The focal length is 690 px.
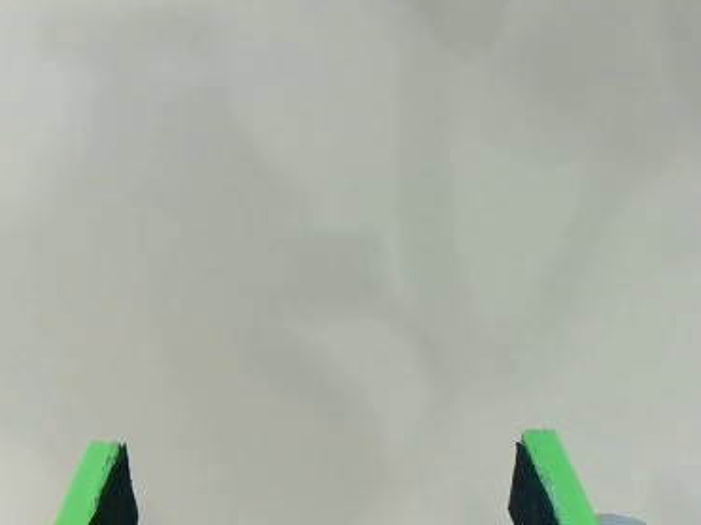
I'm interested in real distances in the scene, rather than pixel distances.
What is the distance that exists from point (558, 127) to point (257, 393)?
0.591 feet

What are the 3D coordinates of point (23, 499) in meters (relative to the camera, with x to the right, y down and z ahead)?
(-0.161, 0.118, 0.300)

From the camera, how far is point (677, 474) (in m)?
0.296

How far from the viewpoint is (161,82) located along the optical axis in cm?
29.9

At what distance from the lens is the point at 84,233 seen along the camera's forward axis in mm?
299

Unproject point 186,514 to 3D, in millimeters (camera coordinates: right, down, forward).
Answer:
(-76, 118, 299)

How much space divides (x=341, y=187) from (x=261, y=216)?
0.121ft

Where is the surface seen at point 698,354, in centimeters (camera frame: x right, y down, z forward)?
(16.6, 4.3, 29.6)

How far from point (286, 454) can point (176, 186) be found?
0.426 ft

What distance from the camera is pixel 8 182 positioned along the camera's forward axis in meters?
0.300

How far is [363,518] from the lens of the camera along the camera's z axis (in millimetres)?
298

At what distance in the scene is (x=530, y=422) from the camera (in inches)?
11.70

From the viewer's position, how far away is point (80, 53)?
0.981 feet

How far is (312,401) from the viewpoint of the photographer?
29.8 cm

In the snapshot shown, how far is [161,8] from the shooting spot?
0.980 ft

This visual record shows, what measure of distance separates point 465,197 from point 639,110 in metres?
0.095

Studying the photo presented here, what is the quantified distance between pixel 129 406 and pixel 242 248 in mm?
91

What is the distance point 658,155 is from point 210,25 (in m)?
0.216
